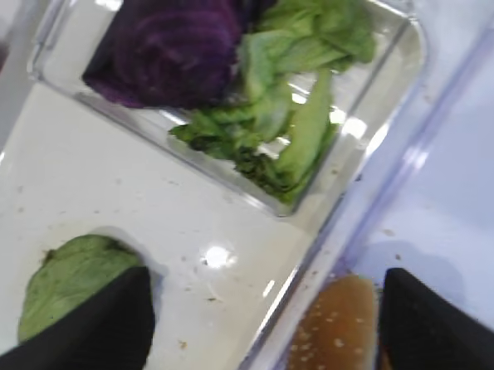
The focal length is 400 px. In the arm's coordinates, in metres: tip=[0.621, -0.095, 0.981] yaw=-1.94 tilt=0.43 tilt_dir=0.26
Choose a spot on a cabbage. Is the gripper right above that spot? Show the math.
Cabbage: at (167, 51)
Going straight down, the gripper lands at: (328, 228)
Gap right in the image: about -0.090 m
Gap up in the image: about 0.108 m
Image right, in the arm's axes = (cos(yaw), sin(yaw)) = (cos(-1.94), sin(-1.94)) = (-0.361, -0.933)
Image up, in the arm's axes = (-sin(yaw), cos(yaw)) = (0.933, -0.361)
Move = gap right * image right + gap up * image up = -0.090 * (-0.361, -0.933) + 0.108 * (0.933, -0.361) = (0.133, 0.045) m
New position = tip + move = (0.621, -0.095) + (0.133, 0.045) = (0.754, -0.050) m
Length of the move = sqrt(0.133^2 + 0.045^2) = 0.140 m
Lined up (within 0.02 m)? 0.140 >= 0.02, so no
